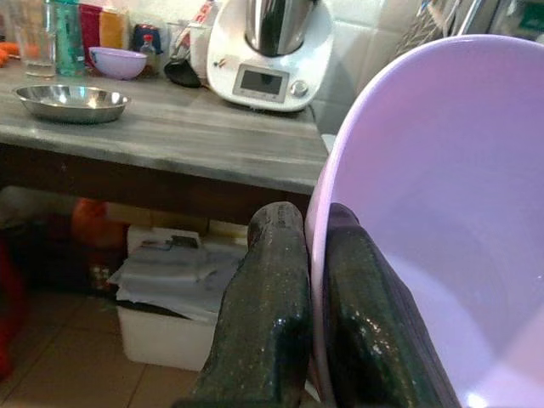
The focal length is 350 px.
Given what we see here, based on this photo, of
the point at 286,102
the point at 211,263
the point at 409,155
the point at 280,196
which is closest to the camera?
the point at 409,155

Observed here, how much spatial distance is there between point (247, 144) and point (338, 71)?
0.63 m

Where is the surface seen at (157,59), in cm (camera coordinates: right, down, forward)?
(-32.8, -40.2, 100.2)

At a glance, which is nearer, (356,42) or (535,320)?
(535,320)

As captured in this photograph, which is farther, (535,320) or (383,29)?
(383,29)

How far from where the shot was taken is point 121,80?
0.89 metres

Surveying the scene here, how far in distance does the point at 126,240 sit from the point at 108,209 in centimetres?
12.2

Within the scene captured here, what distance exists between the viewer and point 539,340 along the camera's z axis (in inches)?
4.96

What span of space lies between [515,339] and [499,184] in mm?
59

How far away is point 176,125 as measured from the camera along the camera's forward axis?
0.59 meters

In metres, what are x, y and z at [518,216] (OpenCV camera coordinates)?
(0.095, 0.007, 0.130)

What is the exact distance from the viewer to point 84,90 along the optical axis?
589 mm

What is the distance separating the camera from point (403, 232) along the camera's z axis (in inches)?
5.06

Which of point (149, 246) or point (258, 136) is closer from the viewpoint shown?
point (258, 136)

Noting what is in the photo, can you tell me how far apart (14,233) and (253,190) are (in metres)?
0.91

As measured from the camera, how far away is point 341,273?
0.06 m

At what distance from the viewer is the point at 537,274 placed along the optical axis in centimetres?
12.9

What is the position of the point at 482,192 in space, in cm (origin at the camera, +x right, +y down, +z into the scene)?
(8.0, -0.2, 12.9)

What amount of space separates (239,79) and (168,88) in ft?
0.70

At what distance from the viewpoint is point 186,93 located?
0.88 metres

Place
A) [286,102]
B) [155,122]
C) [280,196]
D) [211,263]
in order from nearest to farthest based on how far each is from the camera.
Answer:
[280,196]
[155,122]
[286,102]
[211,263]

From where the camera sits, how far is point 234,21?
0.85 metres

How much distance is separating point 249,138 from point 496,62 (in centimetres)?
50.3
